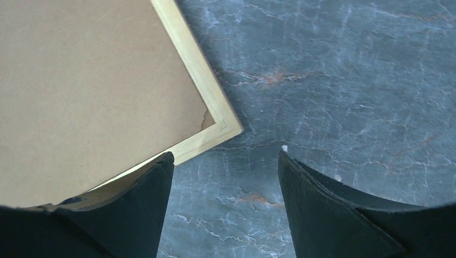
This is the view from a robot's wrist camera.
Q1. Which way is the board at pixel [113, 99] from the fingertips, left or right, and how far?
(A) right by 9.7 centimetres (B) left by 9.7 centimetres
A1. (B) left by 9.7 centimetres

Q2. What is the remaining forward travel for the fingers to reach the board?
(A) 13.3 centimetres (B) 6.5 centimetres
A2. (B) 6.5 centimetres

